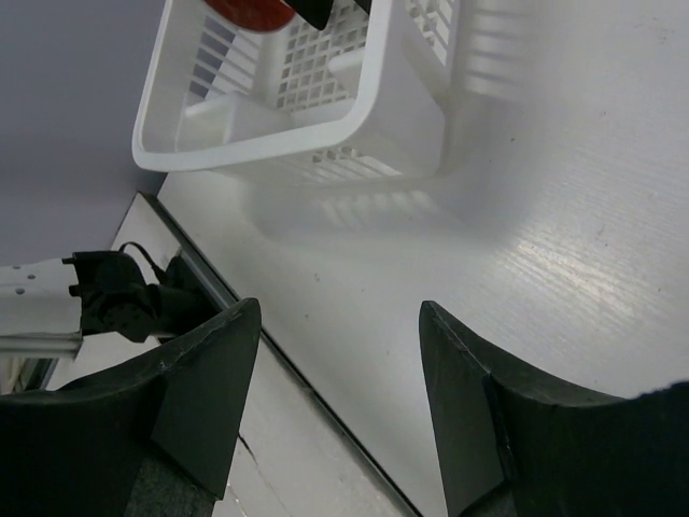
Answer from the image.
### From where this photo was taken, how far away is the spot at pixel 176,346? (Unit: centimetres)
9.8

### Distance of the spot at pixel 201,291 relative to the spot at pixel 549,381? (Unit: centimetres)
51.0

### Depth reading at the spot at pixel 219,109? (Unit: centimetres)
41.9

### Compute the depth of the spot at pixel 11,302 in camera coordinates. (Unit: centimetres)
37.6

### What distance is the spot at pixel 158,178 from the camera at? (Unit: centimetres)
72.1

### how far away is the spot at pixel 201,291 from the camera in this shot
(Unit: centimetres)
53.3

### For the log: distance between the spot at pixel 158,178 and the spot at pixel 11,302? (Unit: centimetres)
38.8

